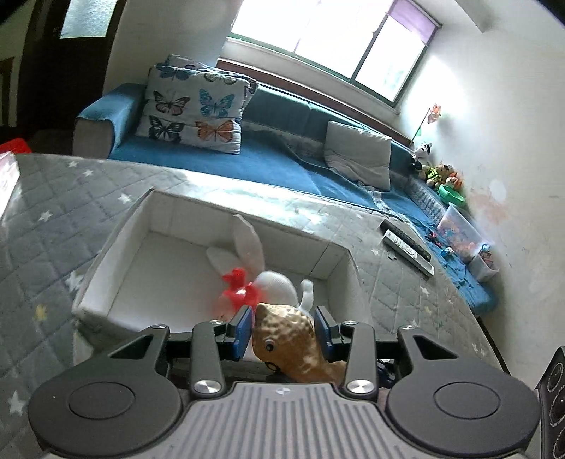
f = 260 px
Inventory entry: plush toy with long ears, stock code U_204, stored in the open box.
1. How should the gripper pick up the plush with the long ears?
Grip its body gently, not the ears.
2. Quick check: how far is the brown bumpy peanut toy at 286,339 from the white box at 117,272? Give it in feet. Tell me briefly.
Roughly 0.7 feet.
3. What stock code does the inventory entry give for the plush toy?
The stock code given is U_204.
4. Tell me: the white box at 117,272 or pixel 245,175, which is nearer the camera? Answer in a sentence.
The white box at 117,272 is closer.
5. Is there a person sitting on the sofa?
No, nobody is sitting there.
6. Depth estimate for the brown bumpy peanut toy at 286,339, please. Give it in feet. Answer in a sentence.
Its depth is about 0.4 feet.
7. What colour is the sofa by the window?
The sofa is blue.
